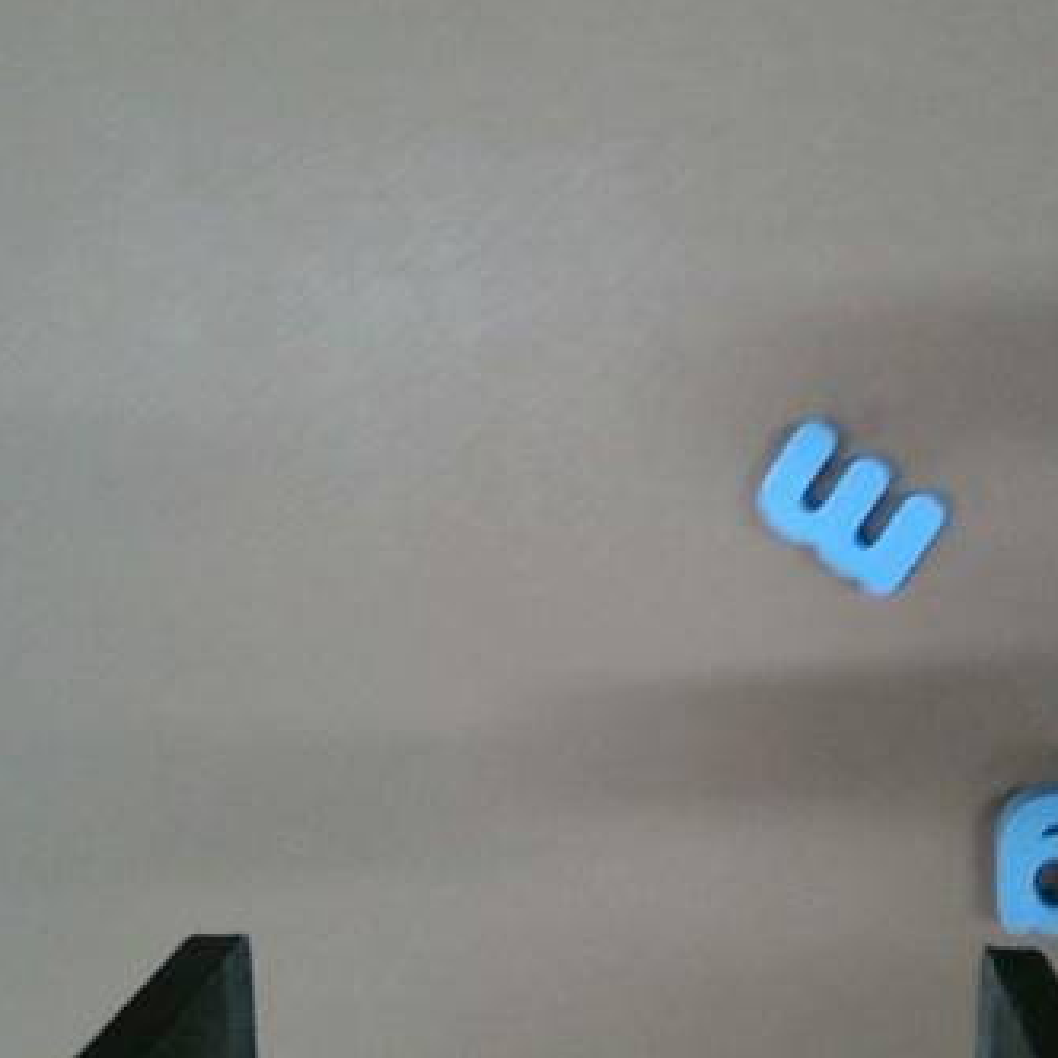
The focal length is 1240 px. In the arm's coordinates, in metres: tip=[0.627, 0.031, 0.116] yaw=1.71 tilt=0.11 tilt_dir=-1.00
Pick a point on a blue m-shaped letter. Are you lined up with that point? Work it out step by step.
Blue m-shaped letter: at (881, 559)
Going straight down, the gripper lands at: (703, 740)
Gap right in the picture ≈ 0.039 m
Gap up in the picture ≈ 0.043 m
Picture right, in the arm's axes = (cos(yaw), sin(yaw)) = (cos(1.71), sin(1.71)) = (-0.139, 0.990)
Picture up, in the arm's axes = (-sin(yaw), cos(yaw)) = (-0.990, -0.139)
Move = gap right × picture right + gap up × picture up = 0.039 × (-0.139, 0.990) + 0.043 × (-0.990, -0.139) = (-0.048, 0.033) m
Goal = tip + move = (0.627, 0.031) + (-0.048, 0.033) = (0.579, 0.064) m
Length of the move = √((-0.048)² + 0.033²) = 0.058 m
Lined up (within 0.02 m)? 0.058 ≥ 0.02, so no
